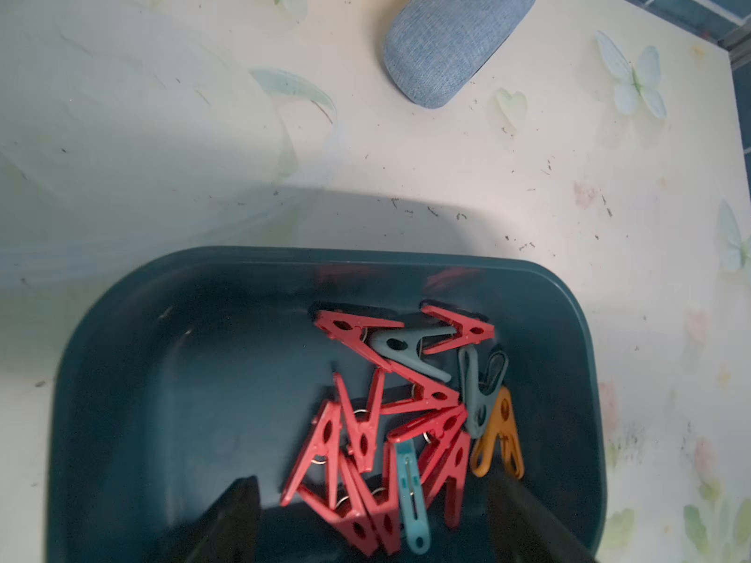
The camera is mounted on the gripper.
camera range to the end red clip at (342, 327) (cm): 19
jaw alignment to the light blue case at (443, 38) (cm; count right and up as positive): +5, +14
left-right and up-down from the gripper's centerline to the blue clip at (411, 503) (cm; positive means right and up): +2, -10
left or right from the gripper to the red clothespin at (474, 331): right
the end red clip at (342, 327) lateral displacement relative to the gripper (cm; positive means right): -2
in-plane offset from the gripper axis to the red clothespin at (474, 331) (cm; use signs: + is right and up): +7, -3
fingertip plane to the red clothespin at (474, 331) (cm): 13
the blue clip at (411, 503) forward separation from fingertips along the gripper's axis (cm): 5
